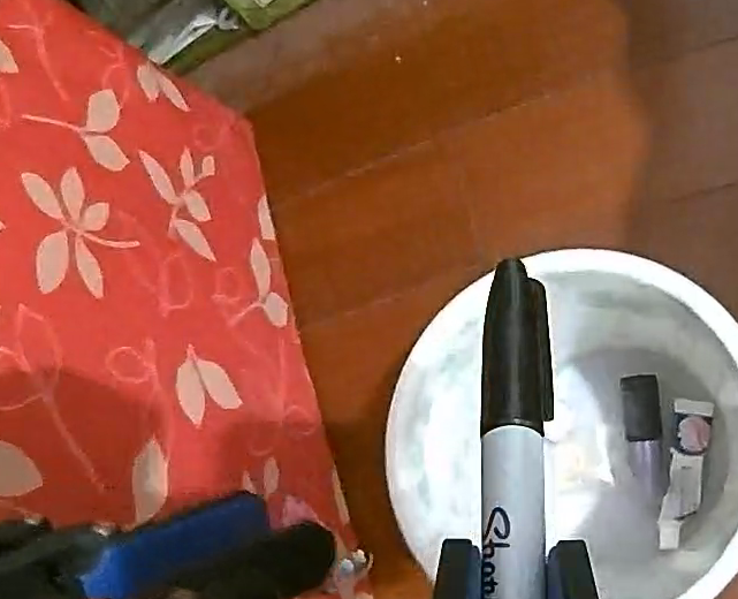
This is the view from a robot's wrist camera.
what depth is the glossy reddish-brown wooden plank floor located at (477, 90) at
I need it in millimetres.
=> ~578 mm.
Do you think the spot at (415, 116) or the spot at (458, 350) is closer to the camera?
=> The spot at (458, 350).
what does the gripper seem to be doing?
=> putting a marker into or taking it out of a white bin
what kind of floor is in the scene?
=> it's a reddish-brown floor that looks like wooden planks.
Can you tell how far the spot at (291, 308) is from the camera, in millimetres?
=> ~610 mm.
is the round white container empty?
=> no, there are a few small items inside it.
